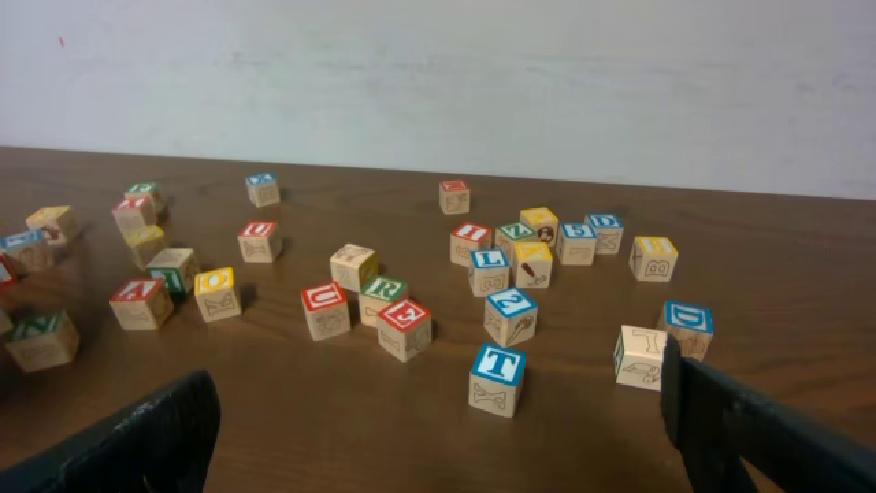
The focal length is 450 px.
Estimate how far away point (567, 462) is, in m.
0.26
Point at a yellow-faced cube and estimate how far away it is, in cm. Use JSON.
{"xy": [652, 254], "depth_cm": 39.5}
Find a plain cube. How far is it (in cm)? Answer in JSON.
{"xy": [639, 344], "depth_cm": 29.7}
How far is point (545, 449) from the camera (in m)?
0.27
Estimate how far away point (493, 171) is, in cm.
61.7
